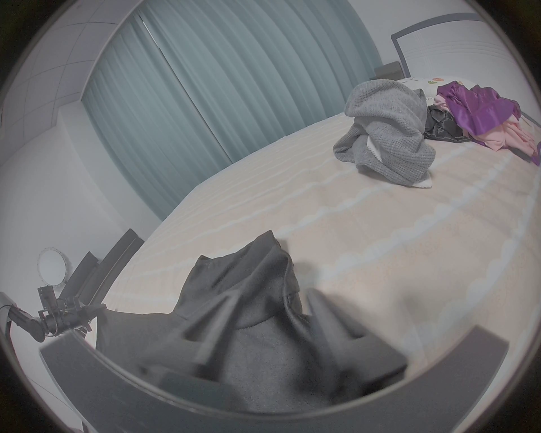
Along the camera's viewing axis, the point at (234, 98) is 102.7 centimetres out.
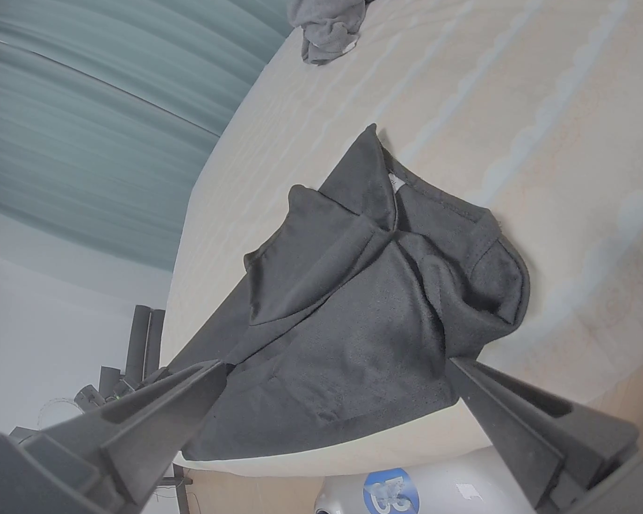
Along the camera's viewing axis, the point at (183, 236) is 109.8 centimetres out.
